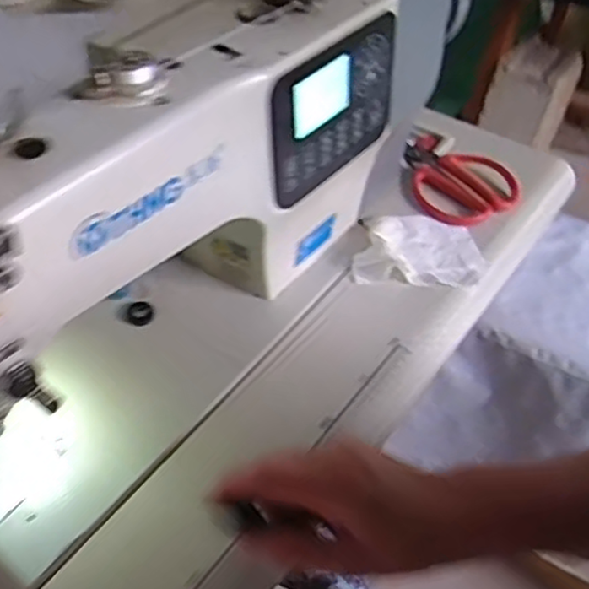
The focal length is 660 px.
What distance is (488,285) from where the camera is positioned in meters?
0.632

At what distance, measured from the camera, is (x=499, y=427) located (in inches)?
38.38

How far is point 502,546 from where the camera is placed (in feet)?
1.287

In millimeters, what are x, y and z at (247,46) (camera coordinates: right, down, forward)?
(-33, -164, 442)

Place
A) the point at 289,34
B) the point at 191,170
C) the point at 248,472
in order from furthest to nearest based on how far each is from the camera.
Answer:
1. the point at 289,34
2. the point at 191,170
3. the point at 248,472

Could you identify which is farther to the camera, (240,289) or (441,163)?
(441,163)

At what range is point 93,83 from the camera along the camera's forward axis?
0.380 metres

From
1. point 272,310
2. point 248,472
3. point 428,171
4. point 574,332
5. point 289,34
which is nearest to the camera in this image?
point 248,472

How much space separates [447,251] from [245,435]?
11.03 inches

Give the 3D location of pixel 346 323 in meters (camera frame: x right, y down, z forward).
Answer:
(0.042, 0.025, 0.574)

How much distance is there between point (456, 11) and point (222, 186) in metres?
0.335

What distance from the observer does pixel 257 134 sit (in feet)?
1.464

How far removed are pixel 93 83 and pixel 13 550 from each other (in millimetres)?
304

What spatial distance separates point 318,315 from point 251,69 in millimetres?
221

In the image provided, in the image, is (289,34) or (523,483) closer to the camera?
(523,483)

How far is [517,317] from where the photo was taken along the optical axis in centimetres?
90.3

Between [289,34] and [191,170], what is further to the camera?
[289,34]

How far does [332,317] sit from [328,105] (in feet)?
0.580

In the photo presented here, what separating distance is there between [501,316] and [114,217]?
0.650 metres

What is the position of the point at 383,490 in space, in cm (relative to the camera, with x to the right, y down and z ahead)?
(4.7, 10.6, 36.5)

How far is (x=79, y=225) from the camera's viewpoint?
0.354 m

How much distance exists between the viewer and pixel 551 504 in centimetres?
40.0

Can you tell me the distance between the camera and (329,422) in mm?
515
